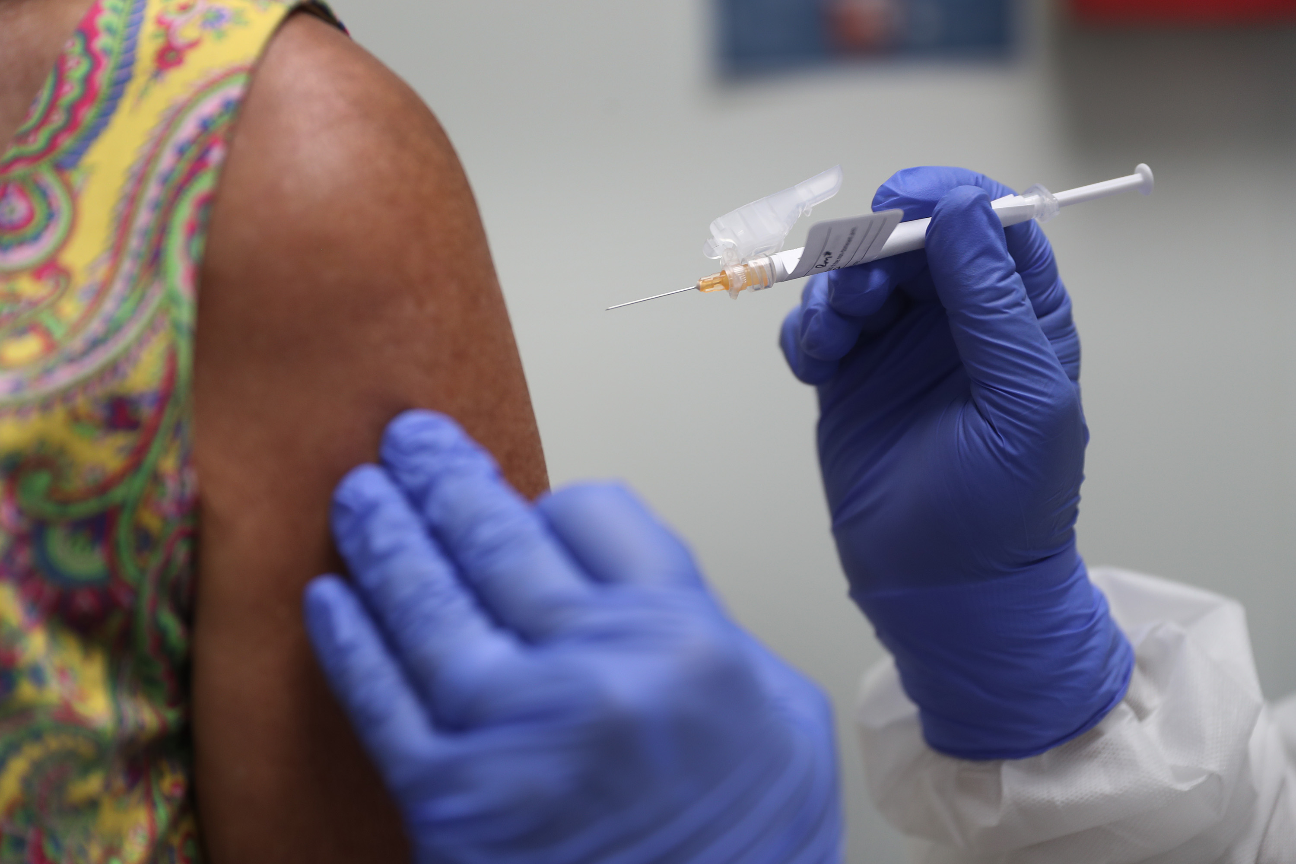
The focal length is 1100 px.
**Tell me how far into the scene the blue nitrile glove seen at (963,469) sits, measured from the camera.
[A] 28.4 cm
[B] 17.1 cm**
A

